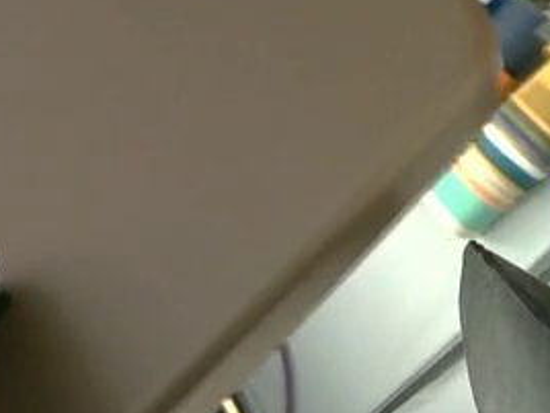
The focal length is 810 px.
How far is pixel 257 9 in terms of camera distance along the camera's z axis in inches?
6.34

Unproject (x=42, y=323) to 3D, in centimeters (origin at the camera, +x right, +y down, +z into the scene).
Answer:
(-4.0, 2.0, 14.0)

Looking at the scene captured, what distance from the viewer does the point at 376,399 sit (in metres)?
2.441

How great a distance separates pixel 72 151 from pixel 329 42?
0.054 metres

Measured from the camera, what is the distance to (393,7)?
0.152m

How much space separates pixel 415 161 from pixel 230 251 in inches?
1.38

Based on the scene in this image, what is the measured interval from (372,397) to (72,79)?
2.386m

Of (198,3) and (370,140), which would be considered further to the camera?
(198,3)

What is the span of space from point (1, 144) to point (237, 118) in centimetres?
5.0

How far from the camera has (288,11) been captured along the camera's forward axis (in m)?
0.159

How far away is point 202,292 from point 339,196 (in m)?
0.028

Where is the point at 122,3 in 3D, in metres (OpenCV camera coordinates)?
(-0.033, -0.044, 0.172)

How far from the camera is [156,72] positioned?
0.524 ft

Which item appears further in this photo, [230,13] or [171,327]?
[230,13]

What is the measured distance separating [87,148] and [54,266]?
0.024 meters

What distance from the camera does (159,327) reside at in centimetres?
13.4

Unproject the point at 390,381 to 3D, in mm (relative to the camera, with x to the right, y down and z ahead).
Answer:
(338, 507, 2408)

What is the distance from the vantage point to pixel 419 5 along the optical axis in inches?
5.95

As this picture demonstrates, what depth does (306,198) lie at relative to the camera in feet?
0.455

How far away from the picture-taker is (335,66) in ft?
0.491

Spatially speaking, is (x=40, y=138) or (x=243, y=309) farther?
(x=40, y=138)
